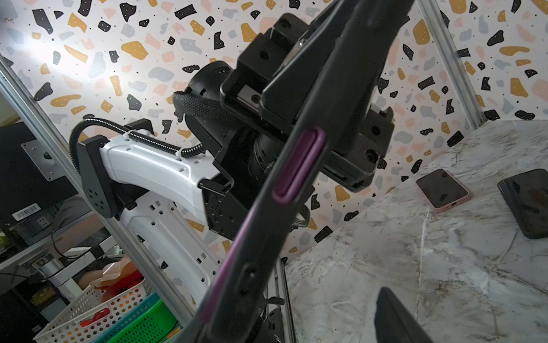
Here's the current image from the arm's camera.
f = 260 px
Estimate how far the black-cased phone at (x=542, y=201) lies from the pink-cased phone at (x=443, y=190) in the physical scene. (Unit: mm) ~176 mm.
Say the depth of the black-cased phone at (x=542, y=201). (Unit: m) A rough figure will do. ~0.36 m.
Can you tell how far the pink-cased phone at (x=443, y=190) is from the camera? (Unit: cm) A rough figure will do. ~53 cm.
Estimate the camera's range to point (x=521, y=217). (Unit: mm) ~364 mm.
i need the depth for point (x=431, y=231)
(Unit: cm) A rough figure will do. ~47 cm.
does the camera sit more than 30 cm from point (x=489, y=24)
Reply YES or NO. YES.
